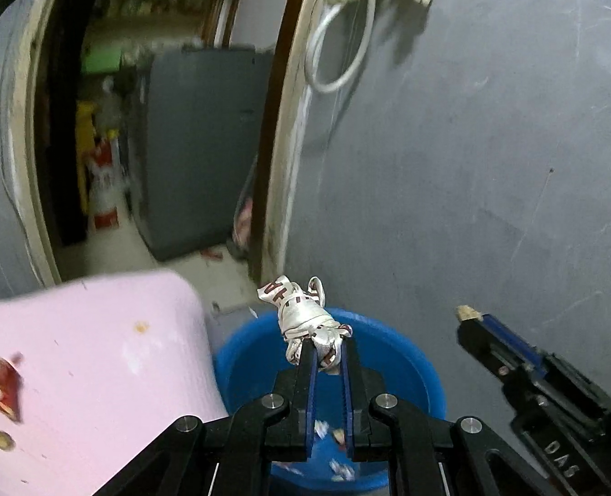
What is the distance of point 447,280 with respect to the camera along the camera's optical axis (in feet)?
1.848

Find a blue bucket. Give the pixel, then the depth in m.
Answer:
[429, 378], 0.289 m

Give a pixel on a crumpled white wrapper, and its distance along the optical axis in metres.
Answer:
[308,321], 0.122 metres

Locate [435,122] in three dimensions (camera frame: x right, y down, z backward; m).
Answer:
(0.273, -0.279, -0.510)

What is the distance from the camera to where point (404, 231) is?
63.9cm

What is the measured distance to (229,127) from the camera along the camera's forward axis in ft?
3.151

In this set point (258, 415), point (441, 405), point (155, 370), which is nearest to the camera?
point (258, 415)

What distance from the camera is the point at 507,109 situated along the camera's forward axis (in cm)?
37.7

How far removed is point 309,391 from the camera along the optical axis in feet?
0.262

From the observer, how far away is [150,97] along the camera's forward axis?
704 millimetres

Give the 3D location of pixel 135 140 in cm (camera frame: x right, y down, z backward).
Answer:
(-68.7, -44.8, -91.3)

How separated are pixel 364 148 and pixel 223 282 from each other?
69.8cm

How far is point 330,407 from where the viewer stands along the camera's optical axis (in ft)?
1.362

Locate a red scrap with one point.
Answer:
(4, 385)

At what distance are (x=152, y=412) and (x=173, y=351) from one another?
5.3 cm

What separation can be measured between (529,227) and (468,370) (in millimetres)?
370

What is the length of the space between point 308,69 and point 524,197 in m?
0.517

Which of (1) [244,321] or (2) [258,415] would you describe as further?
(1) [244,321]

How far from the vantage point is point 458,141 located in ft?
1.580

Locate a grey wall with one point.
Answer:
(506,174)

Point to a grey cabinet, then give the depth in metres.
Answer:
[201,151], 0.935 metres

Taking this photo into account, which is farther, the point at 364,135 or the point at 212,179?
the point at 212,179
